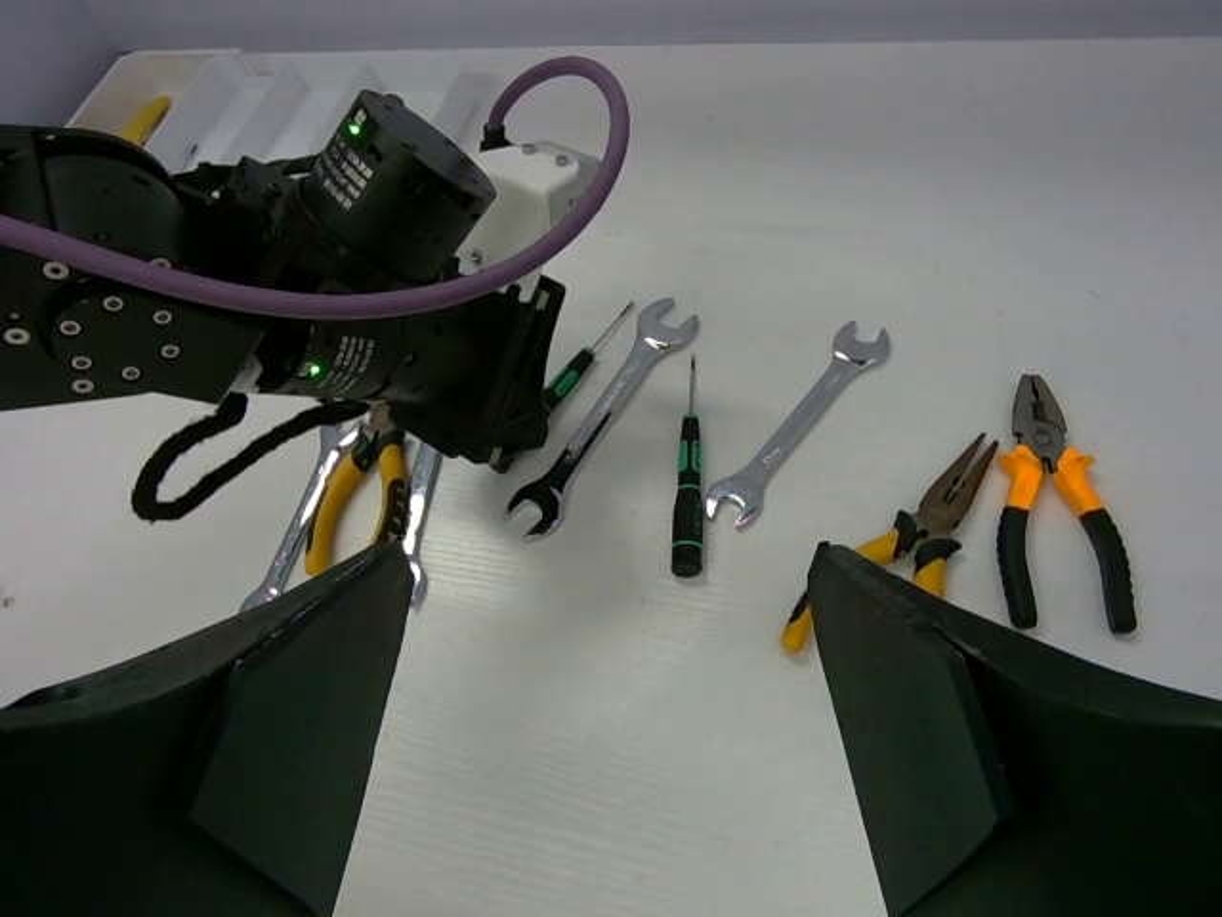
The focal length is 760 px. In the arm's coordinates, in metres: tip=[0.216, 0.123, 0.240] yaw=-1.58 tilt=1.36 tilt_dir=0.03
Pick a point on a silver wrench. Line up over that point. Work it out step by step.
Silver wrench: pixel (854, 354)
Going straight down, the gripper lands at: (706, 741)
Gap right in the picture ≈ 0.100 m
Gap up in the picture ≈ 0.213 m
Picture right, in the arm's axes = (cos(yaw), sin(yaw)) = (cos(-1.58), sin(-1.58)) = (-0.009, -1.000)
Picture up, in the arm's axes = (-sin(yaw), cos(yaw)) = (1.000, -0.009)
Move = gap right * picture right + gap up * picture up = 0.100 * (-0.009, -1.000) + 0.213 * (1.000, -0.009) = (0.212, -0.102) m
Target = tip + move = (0.216, 0.123) + (0.212, -0.102) = (0.428, 0.021) m
Distance to move = sqrt(0.212^2 + (-0.102)^2) = 0.235 m
Lined up before the move (within 0.02 m)? 0.235 >= 0.02, so no
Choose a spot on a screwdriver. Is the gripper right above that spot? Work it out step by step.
Screwdriver: pixel (690, 514)
Going straight down, the gripper lands at: (706, 741)
Gap right in the picture ≈ 0.000 m
Gap up in the picture ≈ 0.113 m
Picture right, in the arm's axes = (cos(yaw), sin(yaw)) = (cos(-1.58), sin(-1.58)) = (-0.009, -1.000)
Picture up, in the arm's axes = (-sin(yaw), cos(yaw)) = (1.000, -0.009)
Move = gap right * picture right + gap up * picture up = 0.000 * (-0.009, -1.000) + 0.113 * (1.000, -0.009) = (0.113, -0.001) m
Target = tip + move = (0.216, 0.123) + (0.113, -0.001) = (0.329, 0.122) m
Distance to move = sqrt(0.113^2 + (-0.001)^2) = 0.113 m
Lined up (within 0.02 m)? 0.113 >= 0.02, so no
